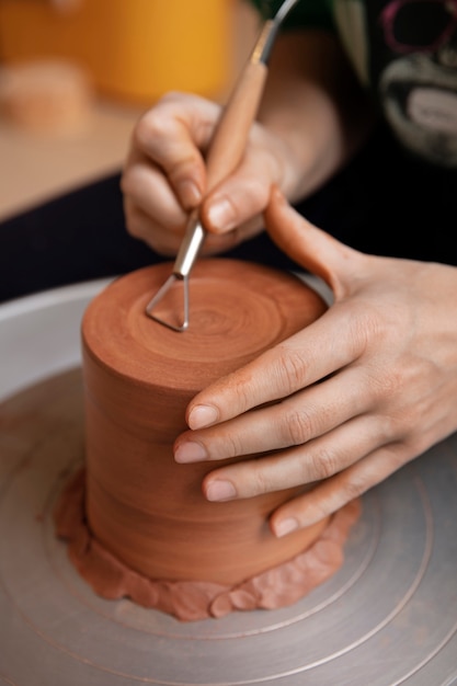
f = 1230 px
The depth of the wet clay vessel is 49.1 cm.
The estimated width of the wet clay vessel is 11.5 cm.
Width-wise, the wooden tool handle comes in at 1.4 cm.
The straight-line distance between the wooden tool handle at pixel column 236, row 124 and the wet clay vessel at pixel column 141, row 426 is 14.8 cm.
